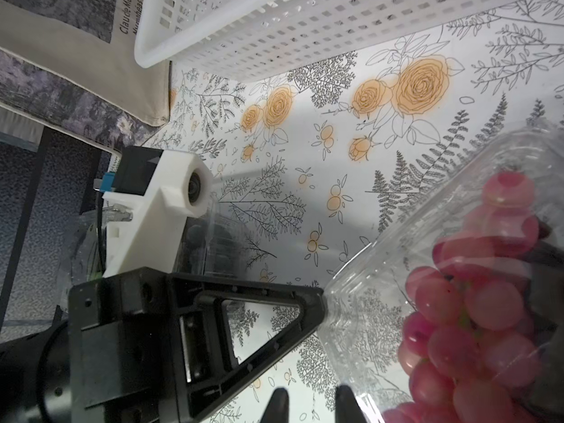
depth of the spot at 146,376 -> 4.8 in
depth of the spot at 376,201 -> 8.4 in
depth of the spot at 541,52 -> 6.5 in
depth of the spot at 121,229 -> 7.0 in
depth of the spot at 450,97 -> 7.7 in
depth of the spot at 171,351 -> 5.2 in
